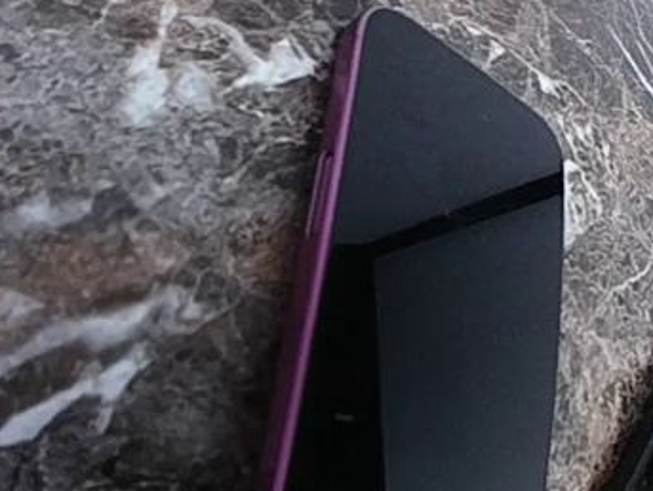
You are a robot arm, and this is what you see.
Please determine how far apart the surface at (606, 107) and the surface at (362, 206) are. (in cm) Just the number. 12.9
Relative to the camera, is the surface at (577, 221) nearer than the surface at (362, 206)? No
I want to know how far the surface at (351, 132) is from the camera. (in cm) Just the number. 12.4
Work out how far the surface at (551, 328) is from the camera's viewpoint. (in cm) Just the number. 14.9
Taking 5cm as the threshold, is the surface at (122, 92) beyond it from the camera? Yes
How far away does the surface at (257, 375) sit from the point where this was shot (cm)? Just the number. 10.9
Check: the surface at (606, 107) nearer than 30cm to camera? Yes
